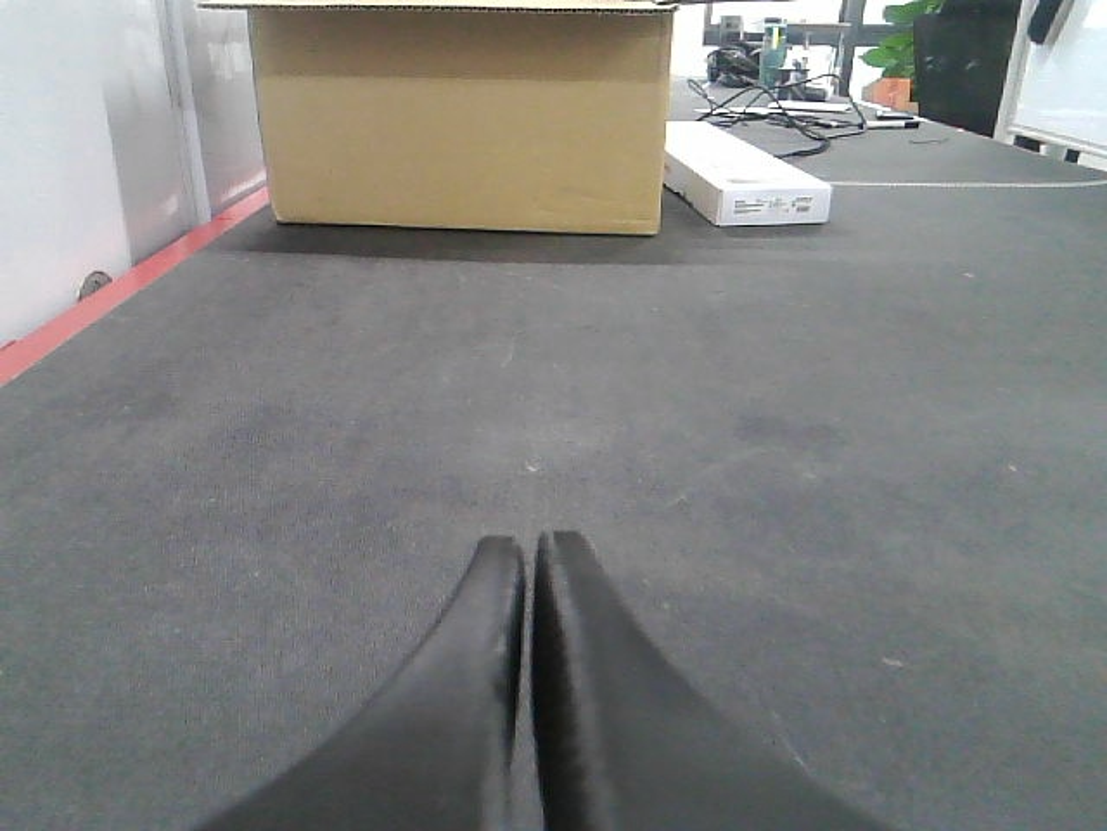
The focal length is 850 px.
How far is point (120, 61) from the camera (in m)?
0.900
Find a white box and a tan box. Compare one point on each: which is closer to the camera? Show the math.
White box: at (735, 182), depth ~ 105.6 cm
Tan box: at (443, 113), depth ~ 94.7 cm
Comparison: 94.7 < 105.6
Closer to the camera: tan box
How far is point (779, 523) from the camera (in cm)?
44.4
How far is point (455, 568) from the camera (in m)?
0.404
